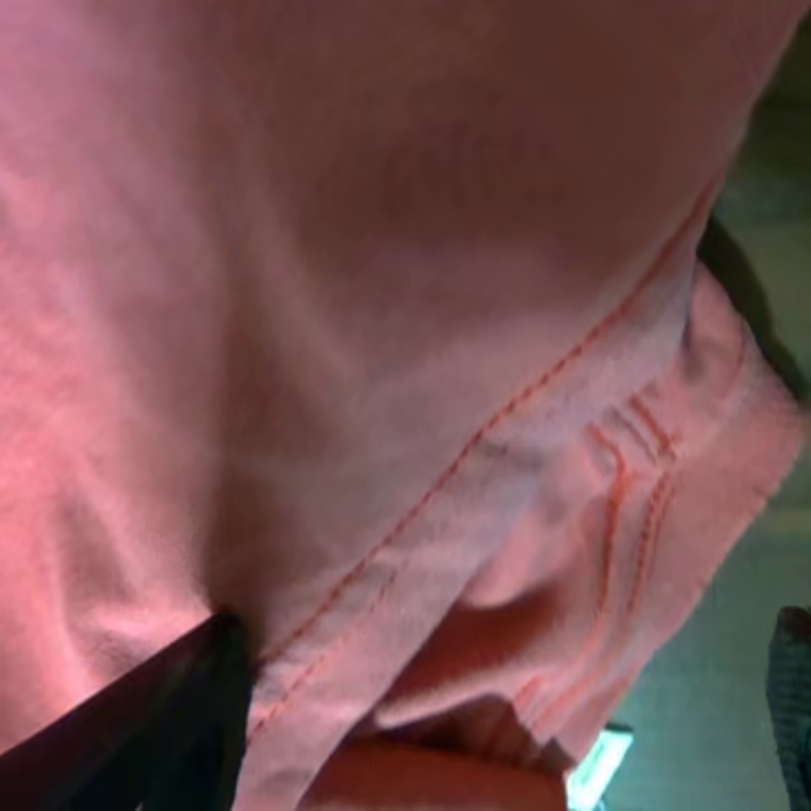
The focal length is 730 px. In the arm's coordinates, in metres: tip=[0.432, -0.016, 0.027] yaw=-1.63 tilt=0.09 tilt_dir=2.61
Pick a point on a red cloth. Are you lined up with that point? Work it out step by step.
Red cloth: at (271, 348)
Where the gripper would land: (509, 534)
Offset right in the picture ~ -0.034 m
Offset up in the picture ~ 0.034 m
Picture right, in the arm's axes = (cos(yaw), sin(yaw)) = (cos(-1.63), sin(-1.63)) = (-0.059, -0.998)
Picture up, in the arm's axes = (-sin(yaw), cos(yaw)) = (0.998, -0.059)
Move = offset right * picture right + offset up * picture up = -0.034 * (-0.059, -0.998) + 0.034 * (0.998, -0.059) = (0.036, 0.032) m
Target = tip + move = (0.432, -0.016) + (0.036, 0.032) = (0.468, 0.016) m
Distance to move = sqrt(0.036**2 + 0.032**2) = 0.048 m
Lined up (within 0.02 m)? 0.048 >= 0.02, so no
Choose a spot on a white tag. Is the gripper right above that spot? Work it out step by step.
White tag: at (607, 755)
Where the gripper would land: (509, 534)
Offset right in the picture ~ 0.022 m
Offset up in the picture ~ -0.072 m
Picture right, in the arm's axes = (cos(yaw), sin(yaw)) = (cos(-1.63), sin(-1.63)) = (-0.059, -0.998)
Picture up, in the arm's axes = (-sin(yaw), cos(yaw)) = (0.998, -0.059)
Move = offset right * picture right + offset up * picture up = 0.022 * (-0.059, -0.998) + (-0.072) * (0.998, -0.059) = (-0.073, -0.018) m
Target = tip + move = (0.432, -0.016) + (-0.073, -0.018) = (0.359, -0.034) m
Distance to move = sqrt((-0.073)**2 + (-0.018)**2) = 0.075 m
Lined up (within 0.02 m)? 0.075 >= 0.02, so no
